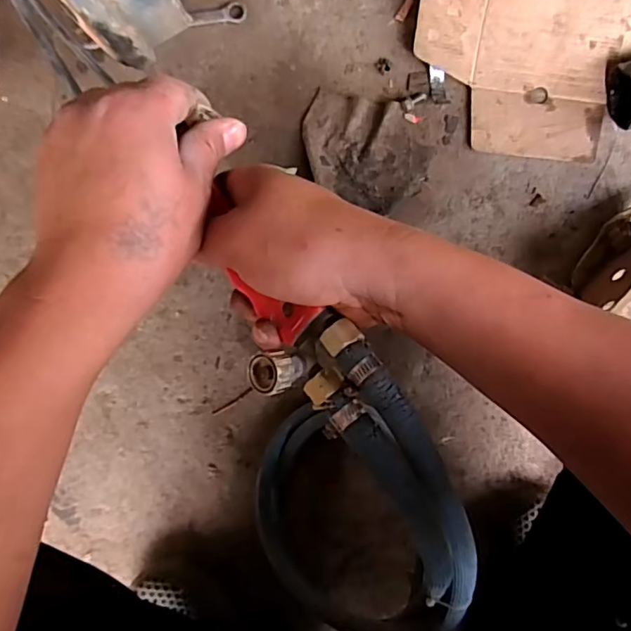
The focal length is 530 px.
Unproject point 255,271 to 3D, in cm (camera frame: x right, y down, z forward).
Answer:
(-2.7, -2.1, 25.7)

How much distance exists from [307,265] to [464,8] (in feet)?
1.55

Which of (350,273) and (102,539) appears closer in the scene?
(350,273)

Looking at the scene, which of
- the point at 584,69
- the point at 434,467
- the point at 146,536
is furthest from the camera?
the point at 146,536

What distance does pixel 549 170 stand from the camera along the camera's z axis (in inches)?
23.68

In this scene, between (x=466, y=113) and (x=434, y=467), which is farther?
(x=466, y=113)

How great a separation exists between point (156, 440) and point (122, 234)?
453 mm

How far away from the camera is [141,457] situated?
0.66 meters

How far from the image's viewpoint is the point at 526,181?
60.4cm

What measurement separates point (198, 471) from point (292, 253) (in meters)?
0.47

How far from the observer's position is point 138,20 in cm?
46.8

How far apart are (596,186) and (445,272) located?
47.5cm

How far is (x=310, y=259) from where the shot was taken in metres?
0.25

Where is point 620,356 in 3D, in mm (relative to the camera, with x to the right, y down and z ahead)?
(131, 18, 216)

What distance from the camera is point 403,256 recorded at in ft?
0.79

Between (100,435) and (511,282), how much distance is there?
0.56 metres

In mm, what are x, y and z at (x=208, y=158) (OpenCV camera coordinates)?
(-56, -84, 290)

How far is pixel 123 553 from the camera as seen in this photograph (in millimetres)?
661

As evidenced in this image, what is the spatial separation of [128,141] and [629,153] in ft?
1.93

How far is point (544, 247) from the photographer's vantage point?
60.3 cm

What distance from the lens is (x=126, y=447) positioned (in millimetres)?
655

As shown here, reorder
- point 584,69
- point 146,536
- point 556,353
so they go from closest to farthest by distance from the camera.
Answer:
1. point 556,353
2. point 584,69
3. point 146,536

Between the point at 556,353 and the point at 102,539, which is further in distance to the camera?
the point at 102,539
